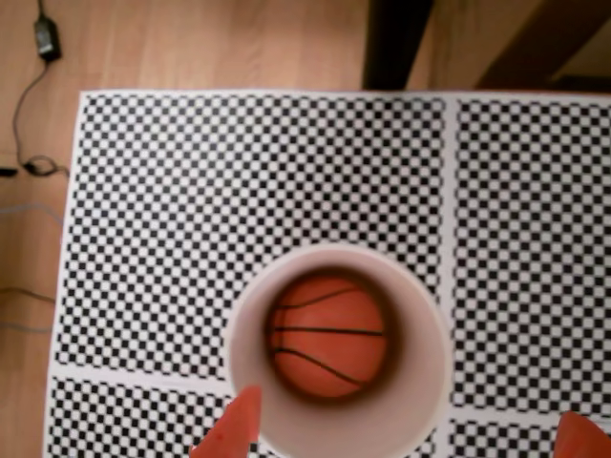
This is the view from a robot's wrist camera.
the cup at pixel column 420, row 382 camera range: 0.156 m
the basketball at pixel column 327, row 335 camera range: 0.230 m
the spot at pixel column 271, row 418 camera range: 0.151 m
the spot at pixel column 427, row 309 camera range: 0.142 m
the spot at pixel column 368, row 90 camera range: 0.261 m
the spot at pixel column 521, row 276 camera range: 0.225 m
